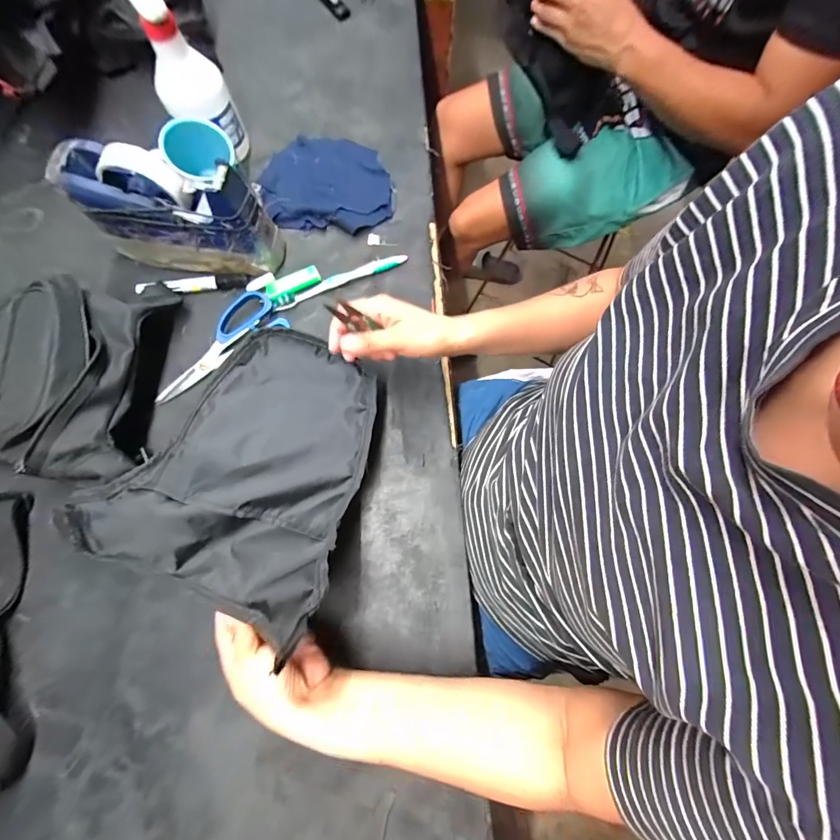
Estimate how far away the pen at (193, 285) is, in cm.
47.4
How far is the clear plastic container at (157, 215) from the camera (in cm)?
43.2
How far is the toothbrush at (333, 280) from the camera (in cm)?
47.4
